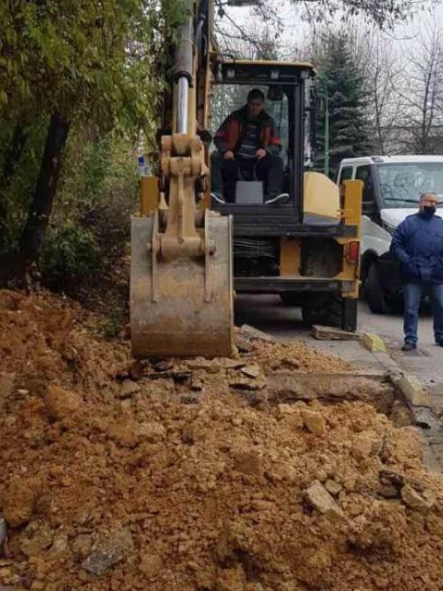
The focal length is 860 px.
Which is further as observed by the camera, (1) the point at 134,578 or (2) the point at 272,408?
(2) the point at 272,408

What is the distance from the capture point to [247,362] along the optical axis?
6751mm

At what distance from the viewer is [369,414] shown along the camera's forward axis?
226 inches

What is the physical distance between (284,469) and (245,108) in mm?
6726

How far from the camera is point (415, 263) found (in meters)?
9.91

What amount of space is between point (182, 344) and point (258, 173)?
202 inches

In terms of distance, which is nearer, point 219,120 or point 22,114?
point 22,114

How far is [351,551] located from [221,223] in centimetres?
251

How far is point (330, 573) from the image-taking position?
3613 millimetres

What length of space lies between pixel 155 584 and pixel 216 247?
93.3 inches

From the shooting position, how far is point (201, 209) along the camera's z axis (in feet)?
20.3

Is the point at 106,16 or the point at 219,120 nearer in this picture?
the point at 106,16

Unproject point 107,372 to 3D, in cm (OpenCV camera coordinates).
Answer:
(-81, 54, 613)

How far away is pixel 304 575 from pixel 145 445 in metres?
1.24

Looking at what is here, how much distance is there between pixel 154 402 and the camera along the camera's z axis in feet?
18.0

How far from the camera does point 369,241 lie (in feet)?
42.2

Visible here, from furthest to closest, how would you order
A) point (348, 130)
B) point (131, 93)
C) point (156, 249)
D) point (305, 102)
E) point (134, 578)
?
point (348, 130)
point (305, 102)
point (131, 93)
point (156, 249)
point (134, 578)

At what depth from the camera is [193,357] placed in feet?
19.3

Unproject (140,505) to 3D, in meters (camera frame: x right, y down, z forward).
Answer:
(-0.38, 0.98, 4.06)

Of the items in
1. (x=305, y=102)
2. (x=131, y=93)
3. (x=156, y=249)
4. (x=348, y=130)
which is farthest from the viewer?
(x=348, y=130)

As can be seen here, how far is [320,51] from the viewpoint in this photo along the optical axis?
3942 centimetres

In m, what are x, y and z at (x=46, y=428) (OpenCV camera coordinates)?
(-0.97, 0.74, 4.85)

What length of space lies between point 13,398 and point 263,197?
540 cm
